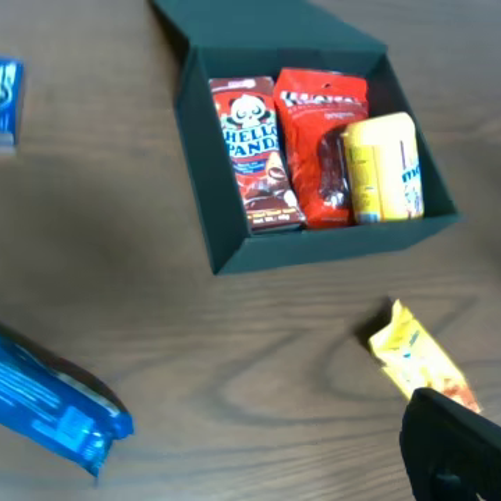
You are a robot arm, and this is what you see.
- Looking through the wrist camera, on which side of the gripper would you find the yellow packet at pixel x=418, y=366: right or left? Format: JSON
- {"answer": "right"}
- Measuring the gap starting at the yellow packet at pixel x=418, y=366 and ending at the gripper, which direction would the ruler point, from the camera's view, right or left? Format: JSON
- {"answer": "left"}
